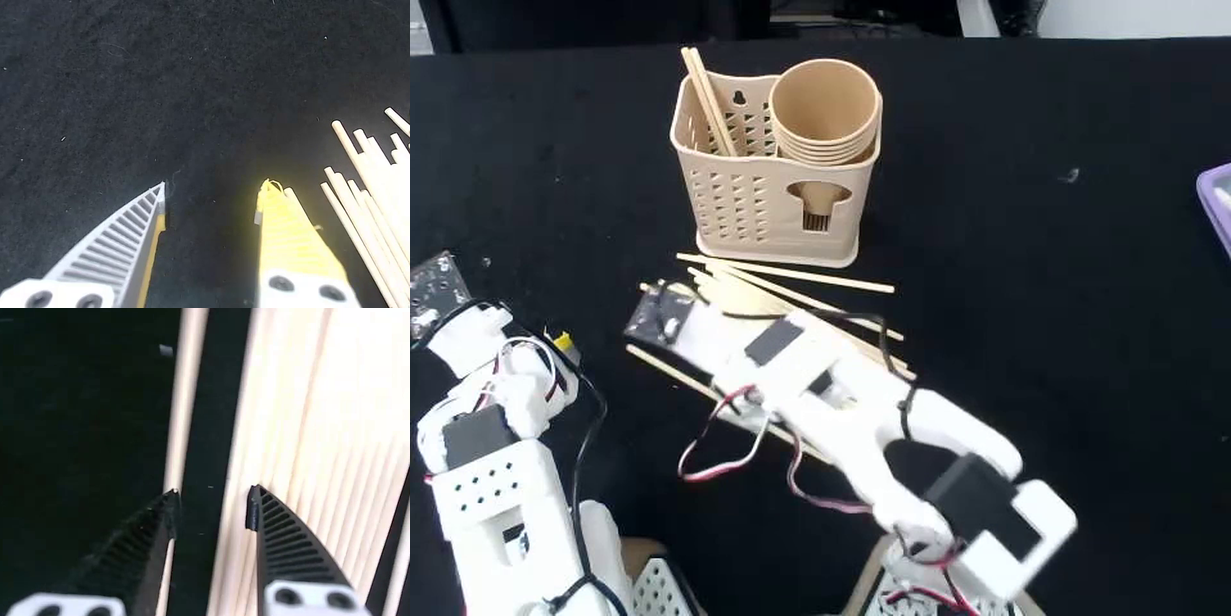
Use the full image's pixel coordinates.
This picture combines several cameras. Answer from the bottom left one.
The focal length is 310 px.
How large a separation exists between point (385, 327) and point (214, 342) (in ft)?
0.22

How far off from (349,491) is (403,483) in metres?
0.03

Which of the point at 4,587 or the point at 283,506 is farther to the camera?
the point at 4,587

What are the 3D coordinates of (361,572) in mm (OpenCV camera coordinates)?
(77, 55, 152)

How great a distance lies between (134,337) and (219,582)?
0.12 metres

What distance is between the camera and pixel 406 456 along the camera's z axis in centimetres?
13.6

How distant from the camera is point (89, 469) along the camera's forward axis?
0.425ft

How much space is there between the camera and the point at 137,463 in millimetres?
130

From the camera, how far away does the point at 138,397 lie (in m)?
0.12

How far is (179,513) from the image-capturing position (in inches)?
5.17

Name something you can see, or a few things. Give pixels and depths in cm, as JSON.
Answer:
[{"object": "single chopstick", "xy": [188, 390], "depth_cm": 12.2}]

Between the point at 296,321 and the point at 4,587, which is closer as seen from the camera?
the point at 296,321

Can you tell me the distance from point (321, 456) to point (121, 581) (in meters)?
0.09

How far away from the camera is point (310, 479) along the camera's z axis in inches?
5.33

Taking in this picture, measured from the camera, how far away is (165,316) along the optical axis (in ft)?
0.37

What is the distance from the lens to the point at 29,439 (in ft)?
0.41

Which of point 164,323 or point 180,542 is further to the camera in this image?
point 180,542

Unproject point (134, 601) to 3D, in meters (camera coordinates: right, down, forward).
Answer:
(-0.018, 0.035, 0.078)
